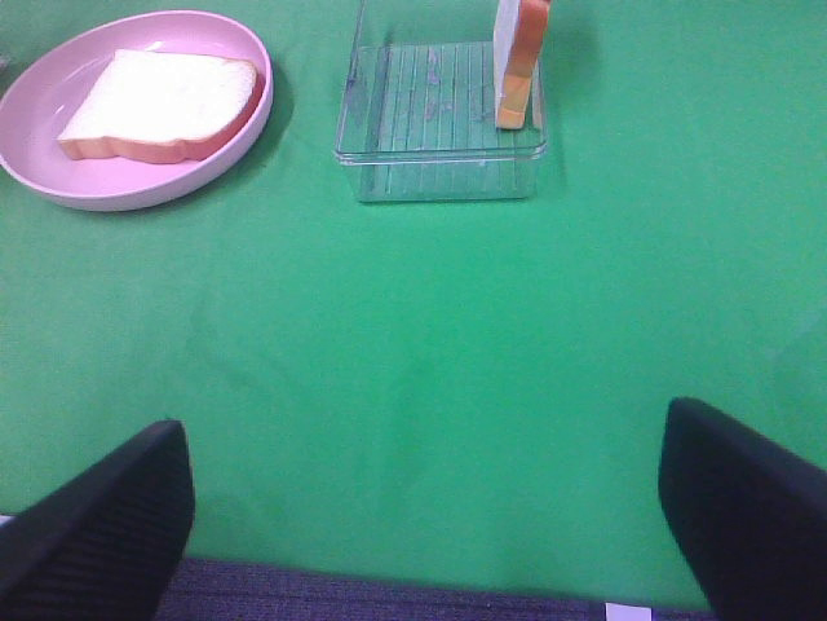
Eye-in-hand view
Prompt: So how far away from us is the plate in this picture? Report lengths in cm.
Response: Roughly 50.6 cm from the viewpoint.

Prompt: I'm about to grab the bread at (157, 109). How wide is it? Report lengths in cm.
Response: About 12.4 cm across.

